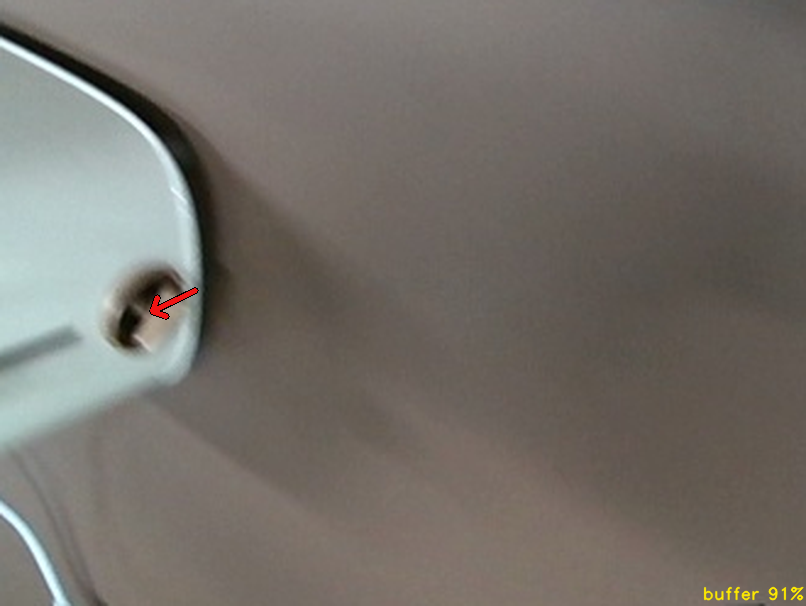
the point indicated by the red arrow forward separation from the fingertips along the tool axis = 23.3 centimeters
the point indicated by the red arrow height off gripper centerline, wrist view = Up: 1.1 centimeters
